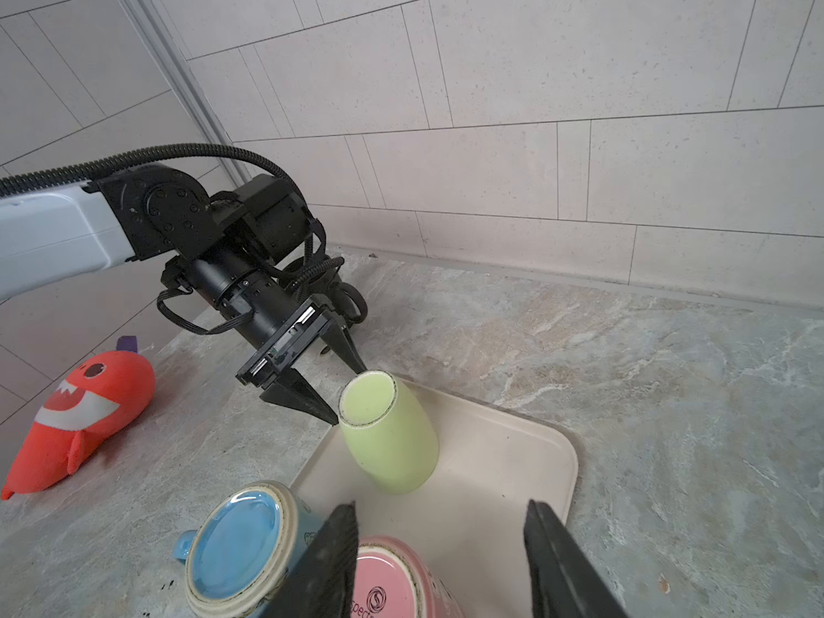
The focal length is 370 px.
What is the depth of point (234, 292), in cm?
32.7
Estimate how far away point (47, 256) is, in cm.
24.3
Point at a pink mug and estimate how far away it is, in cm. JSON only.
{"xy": [398, 584], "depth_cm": 22.6}
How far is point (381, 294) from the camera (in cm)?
62.4
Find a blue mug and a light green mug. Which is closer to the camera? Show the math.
Blue mug: at (240, 554), depth ≈ 26.1 cm
Light green mug: at (387, 430), depth ≈ 33.1 cm
Compare the depths: 26.1 < 33.1
Closer: blue mug
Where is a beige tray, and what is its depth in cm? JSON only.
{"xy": [508, 460], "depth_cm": 38.0}
